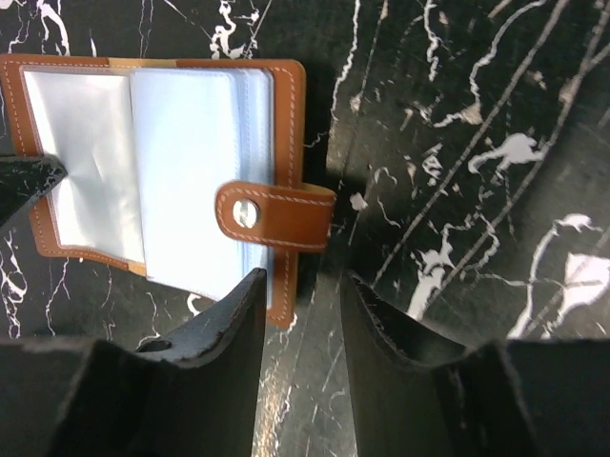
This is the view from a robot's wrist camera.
Give me the depth of pixel (352, 323). [metres] Just the number. Answer: 0.111
closer one? pixel (259, 359) / pixel (146, 61) Answer: pixel (259, 359)
Now determine: pixel (22, 251) or pixel (502, 333), which is farther from the camera? Answer: pixel (22, 251)
Please tell me the depth of pixel (566, 95) as seen from the camera. [metres] Just the number. Answer: 0.111
